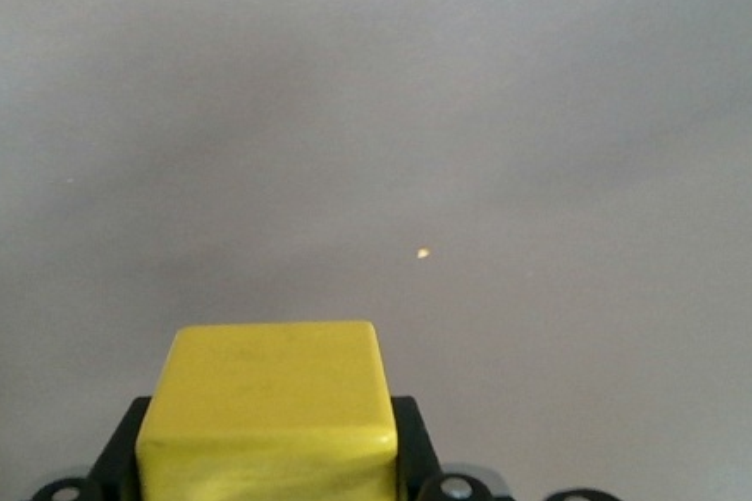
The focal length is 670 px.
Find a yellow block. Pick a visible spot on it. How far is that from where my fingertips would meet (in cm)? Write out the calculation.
Where the fingertips would meet: at (275, 427), depth: about 16.4 cm
Yellow block: at (267, 445), depth: about 12.9 cm
Forward = object depth - fingertip depth = 12.9 - 16.4 = -3.5 cm
Right of the fingertips: about 0.1 cm
Down from the fingertips: about -0.9 cm
Straight-line distance = sqrt(forward^2 + right^2 + down^2) = sqrt((-3.5)^2 + 0.1^2 + (-0.9)^2) = 3.6 cm
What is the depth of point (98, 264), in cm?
33.0
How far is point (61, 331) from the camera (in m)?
0.342
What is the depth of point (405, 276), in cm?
33.4
